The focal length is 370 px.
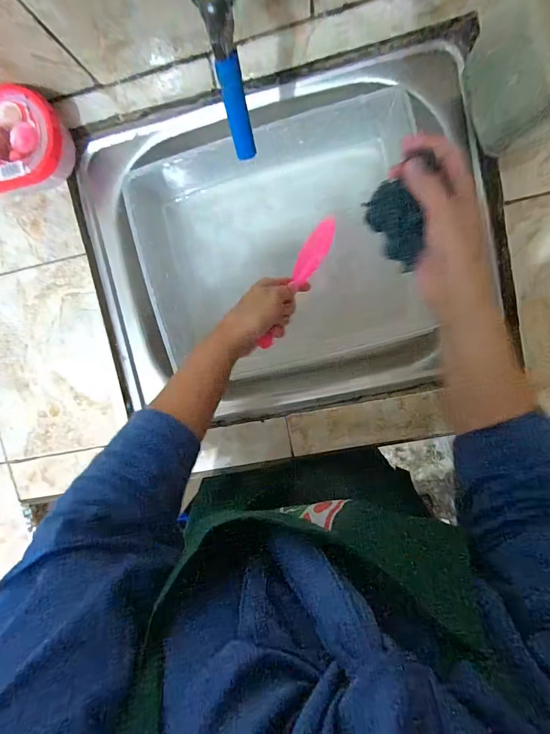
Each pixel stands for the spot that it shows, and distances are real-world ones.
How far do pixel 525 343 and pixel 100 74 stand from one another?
0.57 m

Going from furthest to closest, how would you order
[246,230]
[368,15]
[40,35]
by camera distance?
1. [246,230]
2. [368,15]
3. [40,35]

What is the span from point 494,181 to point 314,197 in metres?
0.24

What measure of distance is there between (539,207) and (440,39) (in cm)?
21.5

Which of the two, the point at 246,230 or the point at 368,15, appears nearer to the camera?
the point at 368,15

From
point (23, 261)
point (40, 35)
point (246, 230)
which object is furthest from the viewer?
point (246, 230)

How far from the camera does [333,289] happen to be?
0.56 meters

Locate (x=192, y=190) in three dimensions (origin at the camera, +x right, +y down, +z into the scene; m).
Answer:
(-0.118, -0.250, 0.528)

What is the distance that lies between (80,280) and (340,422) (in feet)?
1.24

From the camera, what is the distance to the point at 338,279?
0.55m

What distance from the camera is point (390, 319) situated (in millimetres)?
522

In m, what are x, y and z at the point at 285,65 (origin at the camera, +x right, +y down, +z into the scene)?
(0.012, -0.344, 0.425)

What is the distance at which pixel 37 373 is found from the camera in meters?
0.50

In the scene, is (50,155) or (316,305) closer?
(50,155)

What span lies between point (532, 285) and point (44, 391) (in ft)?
2.04

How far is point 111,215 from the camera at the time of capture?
1.612 ft

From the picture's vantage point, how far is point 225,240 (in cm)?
58.1

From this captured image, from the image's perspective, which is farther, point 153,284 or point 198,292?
point 198,292

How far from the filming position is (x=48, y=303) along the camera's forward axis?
1.595 feet

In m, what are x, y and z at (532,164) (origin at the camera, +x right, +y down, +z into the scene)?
(0.277, -0.217, 0.401)

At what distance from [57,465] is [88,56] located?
1.606 ft

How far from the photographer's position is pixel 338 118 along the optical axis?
0.48 meters

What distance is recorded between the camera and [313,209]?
57.1 centimetres
